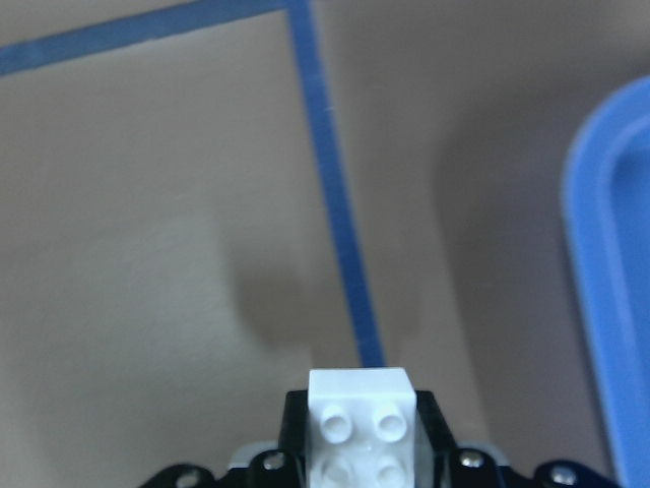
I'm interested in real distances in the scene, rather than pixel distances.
d(the spot at x=120, y=227, the spot at x=527, y=315) ... 6.9 inches
the spot at x=515, y=218 depth ... 7.7 inches
the spot at x=527, y=315 z distance from camera ... 7.9 inches
the spot at x=74, y=140 to the spot at x=277, y=77 dist ... 3.3 inches
measured depth of the spot at x=510, y=219 ... 7.7 inches
